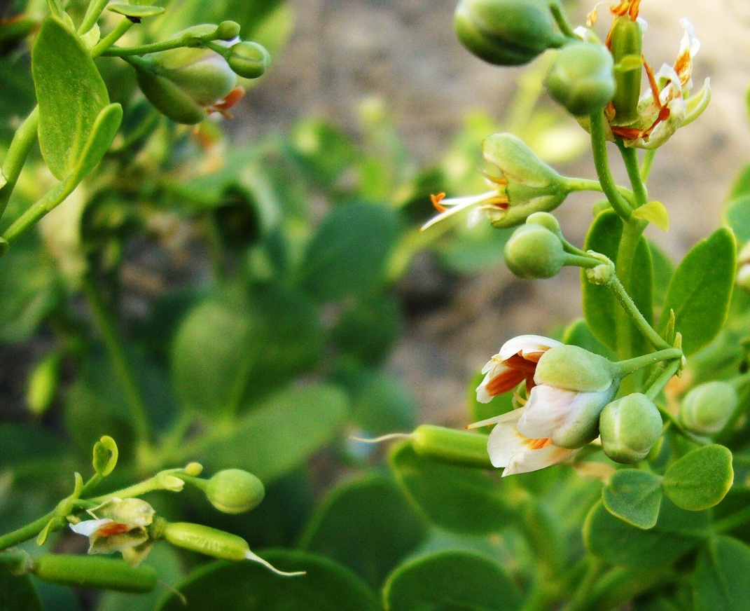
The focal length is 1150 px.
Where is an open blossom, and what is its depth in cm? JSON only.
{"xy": [507, 188], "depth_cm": 9.4}
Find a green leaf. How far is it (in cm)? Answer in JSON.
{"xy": [275, 432], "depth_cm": 15.3}
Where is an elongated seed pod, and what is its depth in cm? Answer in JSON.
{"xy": [94, 573], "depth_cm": 9.4}
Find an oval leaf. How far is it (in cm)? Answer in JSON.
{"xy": [64, 94], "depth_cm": 9.1}
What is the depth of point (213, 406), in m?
0.161
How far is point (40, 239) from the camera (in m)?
0.153
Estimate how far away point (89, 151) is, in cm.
8.9
